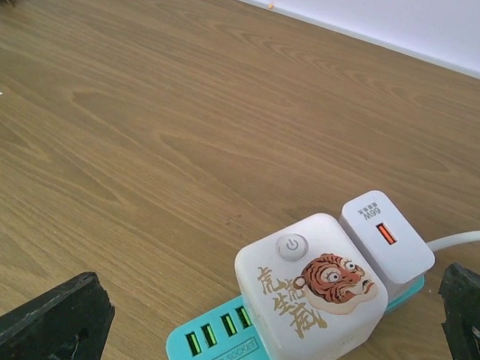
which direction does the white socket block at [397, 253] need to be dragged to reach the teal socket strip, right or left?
left

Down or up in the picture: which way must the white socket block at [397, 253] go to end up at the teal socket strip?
down

